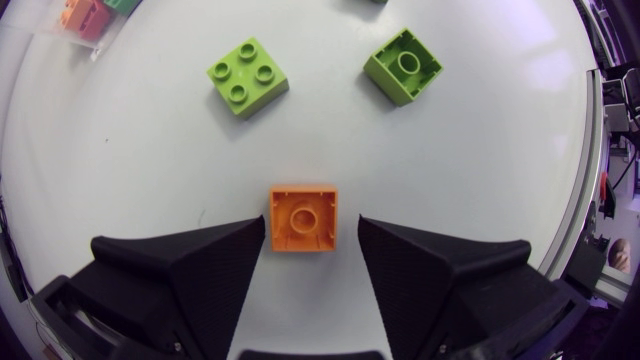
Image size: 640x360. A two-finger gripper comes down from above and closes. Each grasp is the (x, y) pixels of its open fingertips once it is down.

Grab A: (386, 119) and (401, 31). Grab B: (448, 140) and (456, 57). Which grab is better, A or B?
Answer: A

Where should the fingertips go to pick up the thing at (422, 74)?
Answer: [[367, 40], [427, 102]]

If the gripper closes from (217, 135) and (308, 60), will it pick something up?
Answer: Yes

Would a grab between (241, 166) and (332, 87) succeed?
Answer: No

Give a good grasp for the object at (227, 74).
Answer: [[213, 111], [289, 54]]

